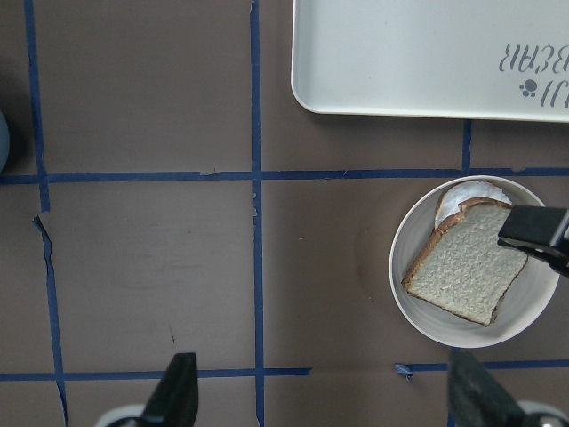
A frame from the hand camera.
Q1. how far left-right is the plate at (528, 295) relative to the hand
A1. Right by 26.9 cm.

Q2. Are the gripper fingertips closer than 80 cm to the bread at (463, 273)?
A2. Yes.

Q3. How far to go forward till I'm level with the plate at (528, 295)?
A3. 32.0 cm.

